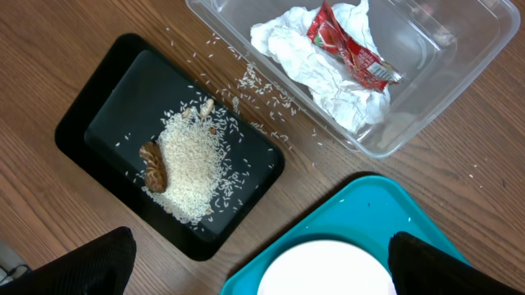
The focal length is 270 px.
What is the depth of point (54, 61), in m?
0.387
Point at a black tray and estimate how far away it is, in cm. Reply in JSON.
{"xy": [135, 88], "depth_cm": 37.5}
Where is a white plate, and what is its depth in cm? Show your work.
Position in the image: (326, 267)
Edges: (269, 267), (383, 267)
Size in pixels = 383 - 269 = 114 px
True size: about 15.2 cm
Distance from the camera = focal length * true size / size in pixels = 270 * 15.2 / 114 = 36.0 cm
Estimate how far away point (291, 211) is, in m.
0.368
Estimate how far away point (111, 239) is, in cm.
8.2
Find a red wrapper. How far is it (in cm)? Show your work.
Position in the image: (372, 72)
Edges: (315, 18), (385, 86)
Size in pixels = sqrt((385 - 315)^2 + (86 - 18)^2) = 98 px
True size: about 11.6 cm
Distance from the camera = focal length * true size / size in pixels = 270 * 11.6 / 98 = 32.0 cm
